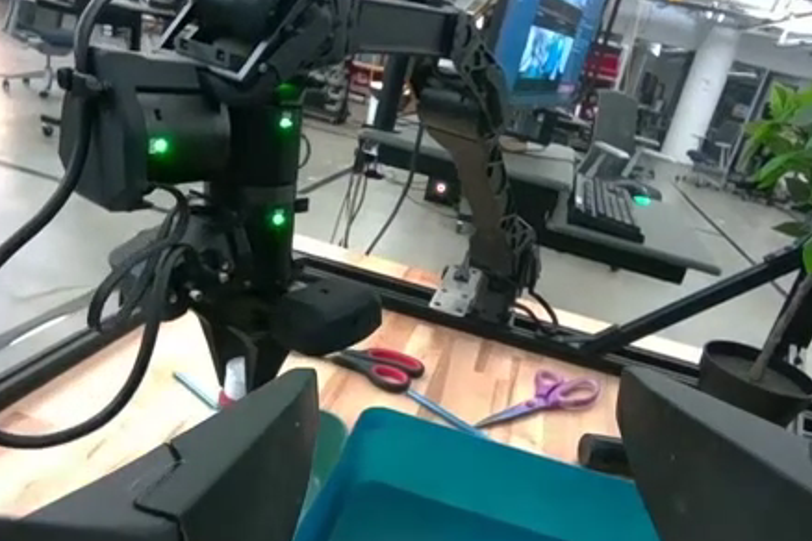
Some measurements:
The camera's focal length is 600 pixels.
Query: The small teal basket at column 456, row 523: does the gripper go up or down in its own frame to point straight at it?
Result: Down
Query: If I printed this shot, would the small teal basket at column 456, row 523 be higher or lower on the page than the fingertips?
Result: Lower
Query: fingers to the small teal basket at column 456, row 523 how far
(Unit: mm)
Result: About 413 millimetres
